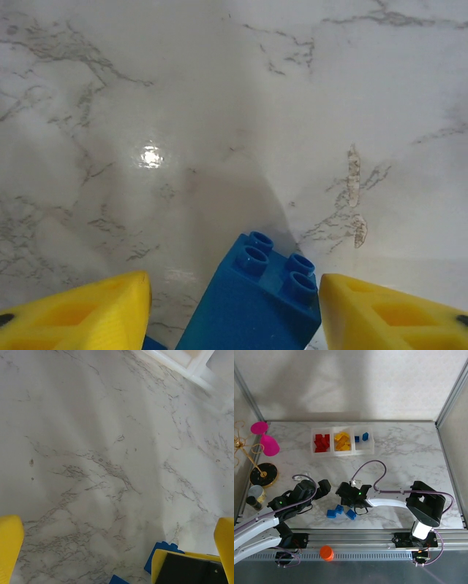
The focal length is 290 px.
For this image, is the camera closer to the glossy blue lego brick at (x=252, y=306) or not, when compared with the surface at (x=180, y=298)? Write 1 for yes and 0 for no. 1
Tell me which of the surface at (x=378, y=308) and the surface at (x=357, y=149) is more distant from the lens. the surface at (x=357, y=149)
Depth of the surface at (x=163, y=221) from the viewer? 11.8 cm
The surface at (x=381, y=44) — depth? 9.5 cm
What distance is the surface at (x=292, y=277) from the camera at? 8.4 cm
